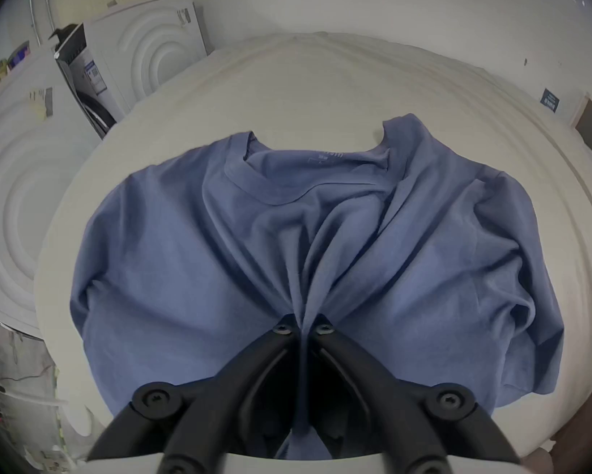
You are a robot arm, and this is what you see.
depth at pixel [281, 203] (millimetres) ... 148
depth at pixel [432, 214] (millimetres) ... 129
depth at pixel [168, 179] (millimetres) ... 169
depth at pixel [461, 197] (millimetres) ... 126
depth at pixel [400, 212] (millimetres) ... 130
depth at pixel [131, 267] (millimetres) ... 138
